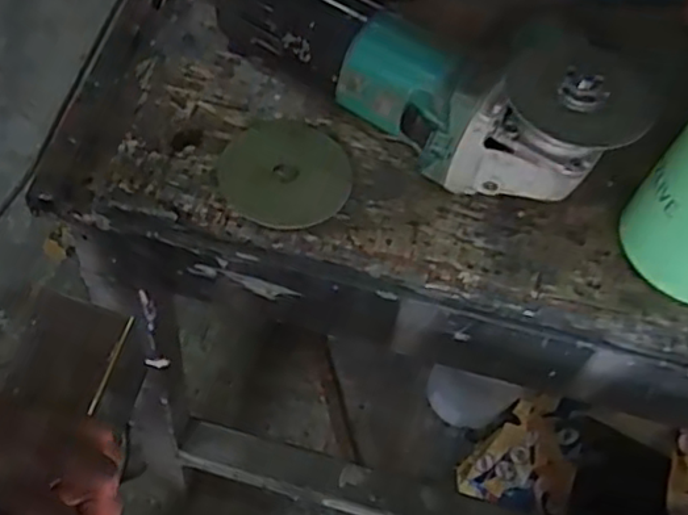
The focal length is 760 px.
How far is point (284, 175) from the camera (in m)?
0.477
